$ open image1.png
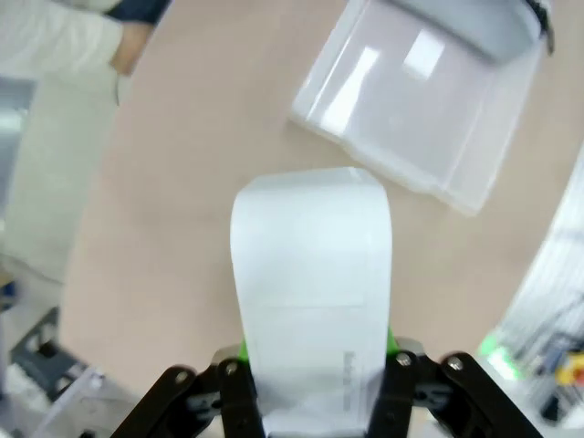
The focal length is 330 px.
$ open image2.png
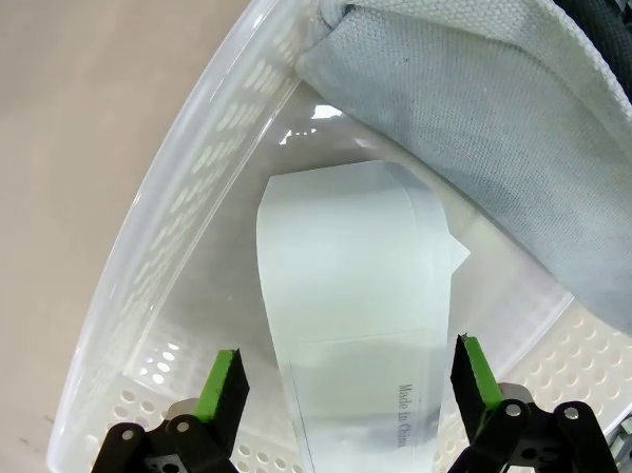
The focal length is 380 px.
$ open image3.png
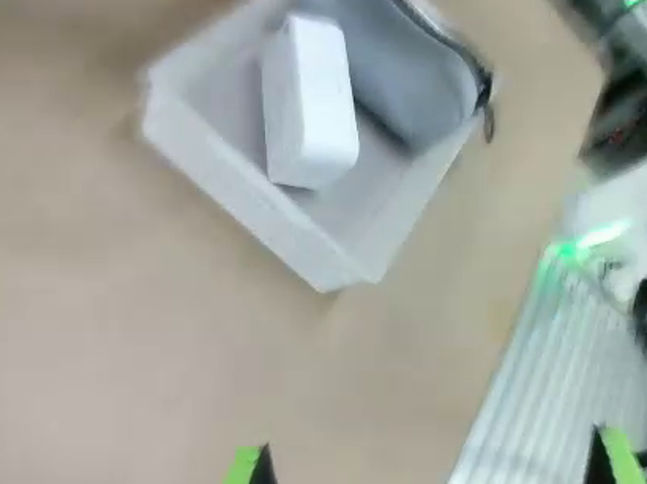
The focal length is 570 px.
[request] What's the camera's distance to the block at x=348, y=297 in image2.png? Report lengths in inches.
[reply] 3.8
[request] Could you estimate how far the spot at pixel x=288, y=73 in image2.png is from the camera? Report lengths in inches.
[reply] 5.0
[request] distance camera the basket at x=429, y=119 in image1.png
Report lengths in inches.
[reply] 13.9
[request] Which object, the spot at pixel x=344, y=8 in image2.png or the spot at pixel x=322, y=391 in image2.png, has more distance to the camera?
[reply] spot at pixel x=322, y=391 in image2.png
